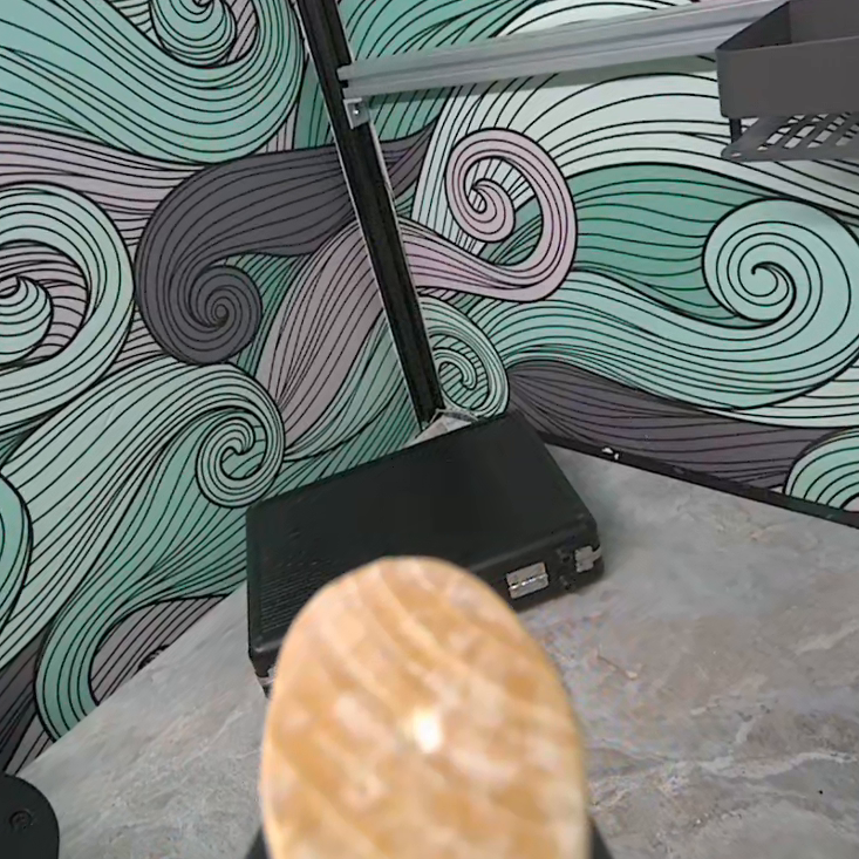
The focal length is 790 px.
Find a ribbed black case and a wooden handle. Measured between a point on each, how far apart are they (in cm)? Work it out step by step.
Ribbed black case: pixel (469, 498), depth: about 72.6 cm
Wooden handle: pixel (422, 742), depth: about 6.9 cm
Gap across the image: about 9.6 cm
Depth gap = 72.6 - 6.9 = 65.7 cm
Straight-line distance = sqrt(gap across the image^2 + depth gap^2) = sqrt(9.6^2 + 65.7^2) = 66.4 cm
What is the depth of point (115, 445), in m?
0.76
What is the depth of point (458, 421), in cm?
101.0
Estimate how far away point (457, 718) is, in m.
0.07
